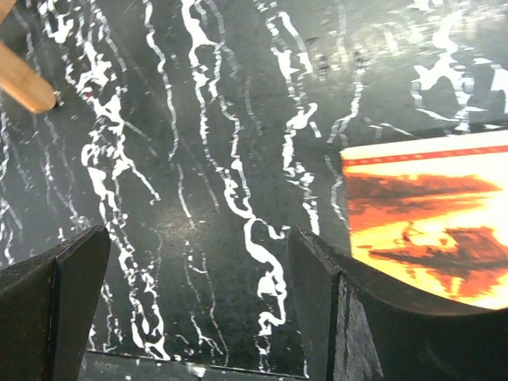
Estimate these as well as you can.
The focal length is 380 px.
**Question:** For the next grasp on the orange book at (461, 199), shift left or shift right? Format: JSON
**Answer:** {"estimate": "right"}

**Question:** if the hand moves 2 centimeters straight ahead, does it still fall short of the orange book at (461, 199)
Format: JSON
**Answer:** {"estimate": true}

